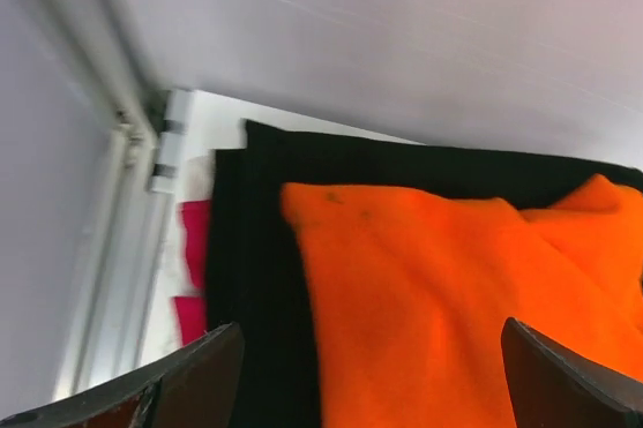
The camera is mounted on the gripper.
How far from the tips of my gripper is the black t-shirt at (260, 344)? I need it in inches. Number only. 3
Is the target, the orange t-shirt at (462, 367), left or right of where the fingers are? right
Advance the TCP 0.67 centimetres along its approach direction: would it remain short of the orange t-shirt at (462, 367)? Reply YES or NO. YES
